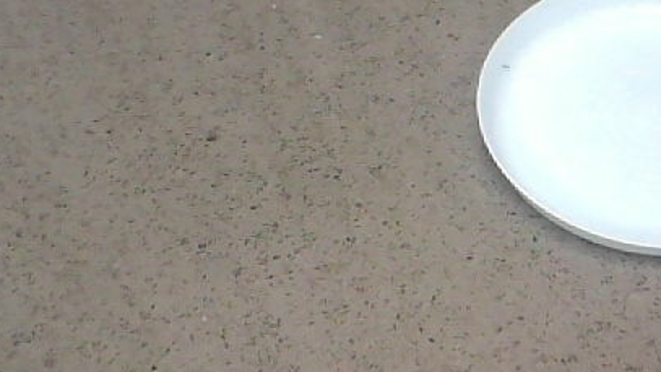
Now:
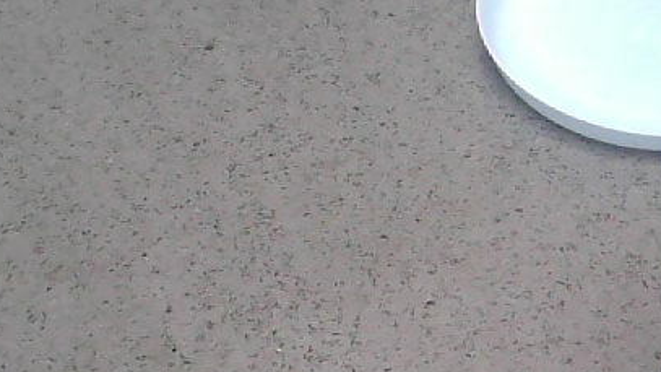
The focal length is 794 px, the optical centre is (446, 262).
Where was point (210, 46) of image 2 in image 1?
[212, 136]
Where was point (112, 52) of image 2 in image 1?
[116, 143]
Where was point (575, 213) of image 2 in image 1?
[576, 322]
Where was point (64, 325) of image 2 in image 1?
out of view
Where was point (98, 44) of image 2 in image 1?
[101, 134]
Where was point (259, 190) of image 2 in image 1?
[264, 297]
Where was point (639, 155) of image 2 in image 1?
[639, 257]
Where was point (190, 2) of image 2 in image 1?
[192, 86]
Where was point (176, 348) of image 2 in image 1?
out of view
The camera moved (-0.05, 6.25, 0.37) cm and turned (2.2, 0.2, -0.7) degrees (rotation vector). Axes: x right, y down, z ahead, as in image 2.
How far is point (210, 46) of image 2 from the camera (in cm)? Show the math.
In image 1: (212, 136)
Lens distortion: small
Corrected for the turn = (212, 136) rotated by (-2.2, -0.2, 0.7) degrees = (212, 164)
Shift in y = 164 - 46 = 118 px
Pixels from centre = 164 - 262 = -98 px
Depth = (focal length * move down - pixels from centre * move ahead) / shift = (794 * 6.25 - (-98) * 0.37) / 118 = (4962.5 - (-36.26)) / 118 = 4998.76 / 118 = 42.4 cm
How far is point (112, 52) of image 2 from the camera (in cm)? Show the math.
In image 1: (116, 143)
Lens distortion: small
Corrected for the turn = (116, 143) rotated by (-2.2, -0.2, 0.7) degrees = (116, 170)
Shift in y = 170 - 52 = 118 px
Pixels from centre = 170 - 262 = -92 px
Depth = (focal length * move down - pixels from centre * move ahead) / shift = (794 * 6.25 - (-92) * 0.37) / 118 = (4962.5 - (-34.04)) / 118 = 4996.54 / 118 = 42.3 cm
